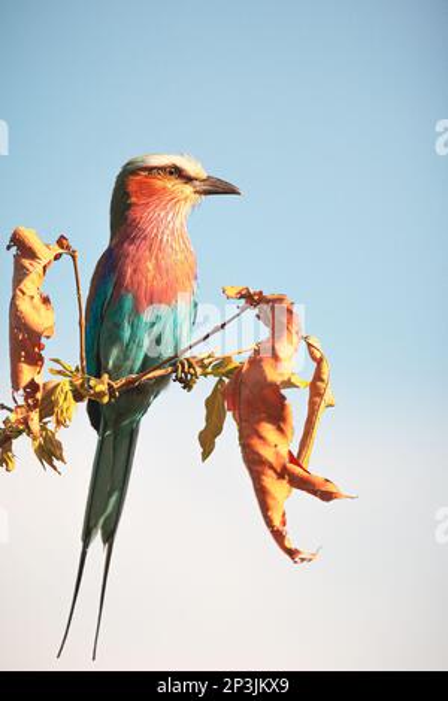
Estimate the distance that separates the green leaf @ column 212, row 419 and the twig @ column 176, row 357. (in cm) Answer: 6.8 cm
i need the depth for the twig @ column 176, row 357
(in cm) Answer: 65.5 cm
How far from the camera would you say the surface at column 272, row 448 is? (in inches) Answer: 24.6 in
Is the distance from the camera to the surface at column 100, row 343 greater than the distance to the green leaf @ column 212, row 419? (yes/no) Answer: yes
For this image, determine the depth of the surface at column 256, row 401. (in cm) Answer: 64.1 cm
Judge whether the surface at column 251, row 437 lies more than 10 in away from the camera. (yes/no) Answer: yes
